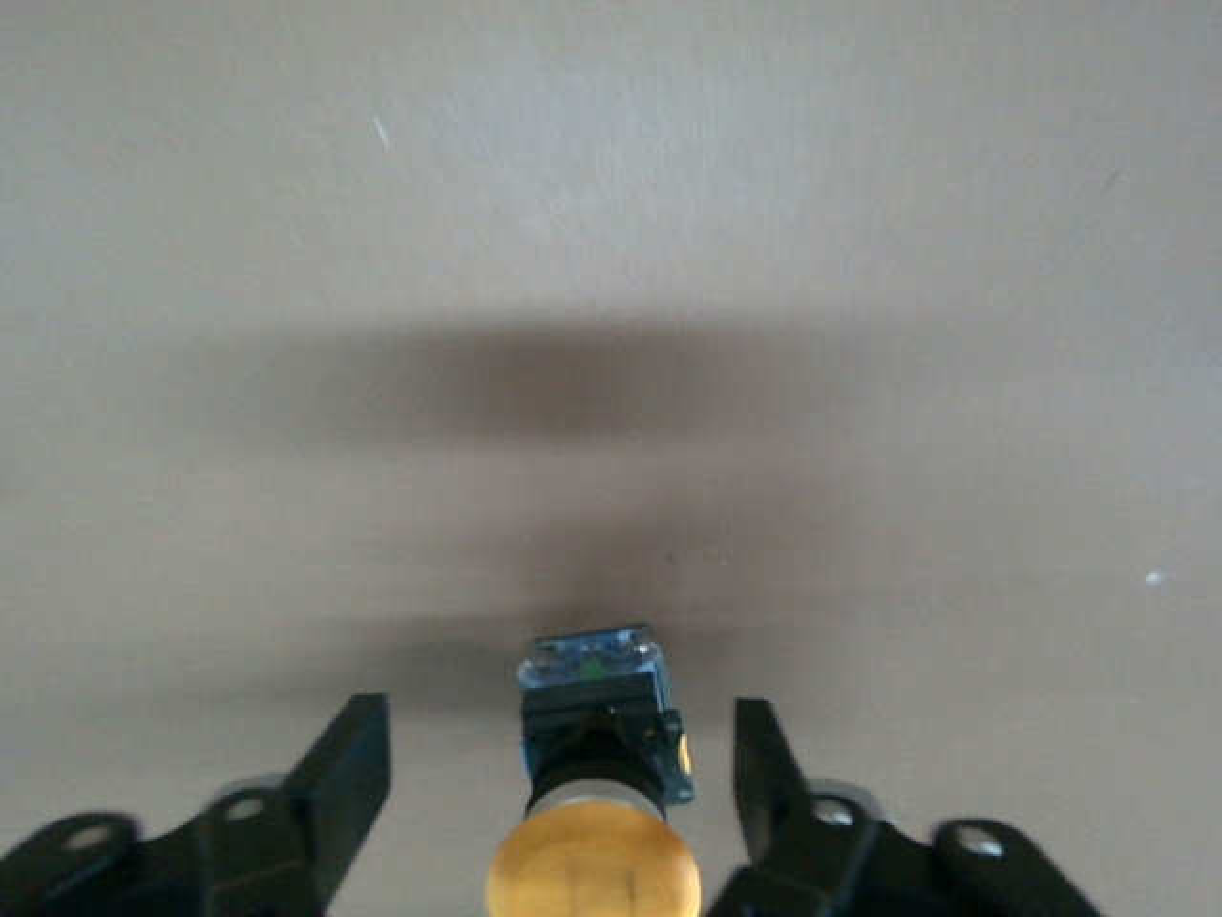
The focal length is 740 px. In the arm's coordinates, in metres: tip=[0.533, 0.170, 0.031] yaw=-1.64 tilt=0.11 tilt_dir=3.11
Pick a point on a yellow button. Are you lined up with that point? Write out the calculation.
Yellow button: pixel (589, 841)
Going straight down, the gripper lands at: (567, 730)
Error right in the image ≈ 0.006 m
Error up in the image ≈ 0.005 m, ignoring height (the point only appears below the landing spot because of the viewpoint)
Image right, in the arm's axes = (cos(yaw), sin(yaw)) = (cos(-1.64), sin(-1.64)) = (-0.069, -0.998)
Image up, in the arm's axes = (-sin(yaw), cos(yaw)) = (0.998, -0.069)
Move = error right * image right + error up * image up = 0.006 * (-0.069, -0.998) + 0.005 * (0.998, -0.069) = (0.005, -0.006) m
New position = tip + move = (0.533, 0.170) + (0.005, -0.006) = (0.538, 0.164) m
Length of the move = sqrt(0.005^2 + (-0.006)^2) = 0.008 m
Lined up (within 0.02 m)? 0.008 < 0.02, so yes
